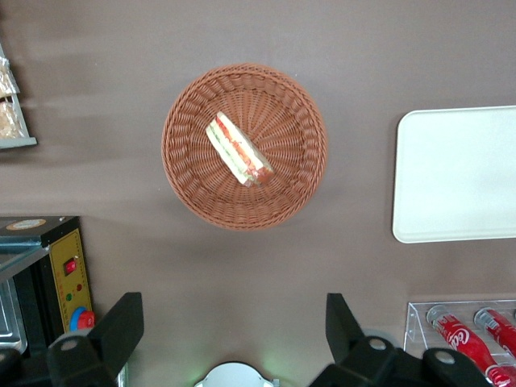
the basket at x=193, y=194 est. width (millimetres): 292
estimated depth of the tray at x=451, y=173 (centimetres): 61.8
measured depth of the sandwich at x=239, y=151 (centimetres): 50.6
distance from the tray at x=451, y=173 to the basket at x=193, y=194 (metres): 0.508
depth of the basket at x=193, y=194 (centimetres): 59.3
